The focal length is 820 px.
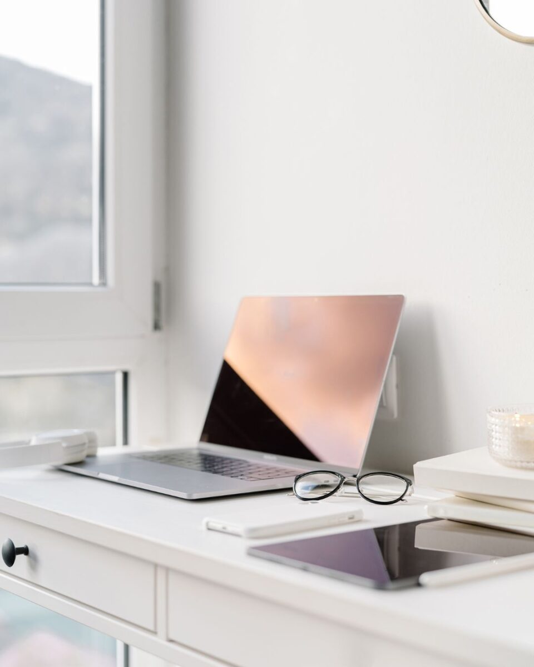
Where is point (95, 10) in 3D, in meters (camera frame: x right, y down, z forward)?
(-0.33, -0.63, 1.60)

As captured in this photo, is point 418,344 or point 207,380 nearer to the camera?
point 418,344

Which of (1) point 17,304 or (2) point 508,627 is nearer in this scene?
(2) point 508,627

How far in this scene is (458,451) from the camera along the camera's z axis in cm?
117

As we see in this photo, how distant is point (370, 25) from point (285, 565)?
0.89m

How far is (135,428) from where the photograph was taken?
1.64 m

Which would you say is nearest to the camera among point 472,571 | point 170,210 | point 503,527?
point 472,571

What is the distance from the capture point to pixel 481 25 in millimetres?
1125

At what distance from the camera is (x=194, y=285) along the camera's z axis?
5.33ft

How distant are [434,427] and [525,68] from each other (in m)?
0.51

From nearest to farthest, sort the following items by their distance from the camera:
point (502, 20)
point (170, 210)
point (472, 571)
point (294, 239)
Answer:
1. point (472, 571)
2. point (502, 20)
3. point (294, 239)
4. point (170, 210)

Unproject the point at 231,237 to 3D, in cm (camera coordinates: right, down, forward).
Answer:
(-7, -18, 154)

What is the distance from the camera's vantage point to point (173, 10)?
5.48 ft

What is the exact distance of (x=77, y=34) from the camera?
1.58m

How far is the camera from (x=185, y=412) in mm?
1656

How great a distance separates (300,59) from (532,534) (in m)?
0.90

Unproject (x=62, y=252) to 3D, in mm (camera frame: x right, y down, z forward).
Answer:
(-391, -156, 1571)

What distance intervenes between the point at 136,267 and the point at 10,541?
0.72 meters

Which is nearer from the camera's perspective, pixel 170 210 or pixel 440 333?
pixel 440 333

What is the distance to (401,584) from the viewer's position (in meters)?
0.65

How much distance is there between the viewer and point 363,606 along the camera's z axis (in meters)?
0.63

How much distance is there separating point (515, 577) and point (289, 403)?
62cm

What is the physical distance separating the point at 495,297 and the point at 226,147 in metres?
0.65
